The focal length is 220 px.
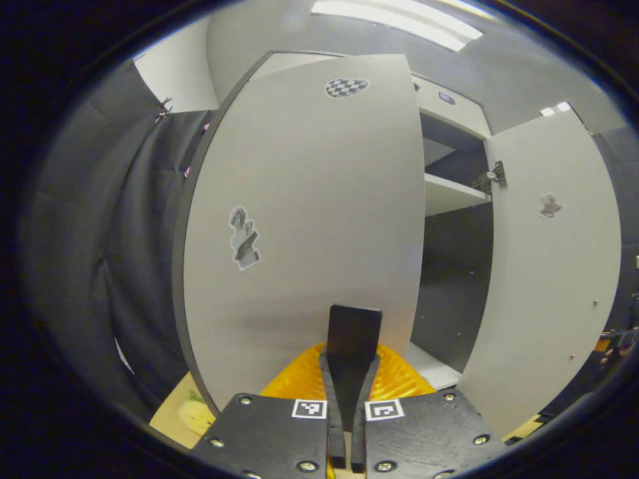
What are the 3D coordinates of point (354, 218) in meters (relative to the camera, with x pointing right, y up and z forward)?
(0.028, 0.019, 0.170)

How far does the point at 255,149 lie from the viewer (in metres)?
0.184

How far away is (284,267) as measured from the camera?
17.4 centimetres

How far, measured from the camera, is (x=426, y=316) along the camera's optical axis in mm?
498

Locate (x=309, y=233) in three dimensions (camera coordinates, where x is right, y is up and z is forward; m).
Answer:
(-0.009, 0.005, 0.174)

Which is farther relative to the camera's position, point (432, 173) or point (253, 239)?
point (432, 173)

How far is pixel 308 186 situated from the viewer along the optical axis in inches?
6.92

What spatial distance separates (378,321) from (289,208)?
121mm

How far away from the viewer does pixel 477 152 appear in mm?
334

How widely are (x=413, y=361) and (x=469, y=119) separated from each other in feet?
2.272

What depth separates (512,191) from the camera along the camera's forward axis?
24.8cm

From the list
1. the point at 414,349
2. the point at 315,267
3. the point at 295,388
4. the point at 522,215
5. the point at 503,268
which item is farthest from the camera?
the point at 414,349

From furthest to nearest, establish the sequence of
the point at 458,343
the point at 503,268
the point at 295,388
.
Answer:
the point at 458,343, the point at 503,268, the point at 295,388

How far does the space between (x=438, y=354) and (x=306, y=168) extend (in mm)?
564

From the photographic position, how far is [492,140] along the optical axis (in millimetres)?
282

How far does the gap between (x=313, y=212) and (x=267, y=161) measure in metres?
0.072

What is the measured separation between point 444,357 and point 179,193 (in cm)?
103.4

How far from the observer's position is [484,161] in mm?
317

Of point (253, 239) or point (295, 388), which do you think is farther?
point (253, 239)

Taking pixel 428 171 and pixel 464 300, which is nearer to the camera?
pixel 464 300

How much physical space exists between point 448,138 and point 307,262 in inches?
17.25

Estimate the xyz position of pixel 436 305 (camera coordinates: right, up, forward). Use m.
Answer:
(0.297, -0.194, 0.464)

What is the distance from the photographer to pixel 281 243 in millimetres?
176
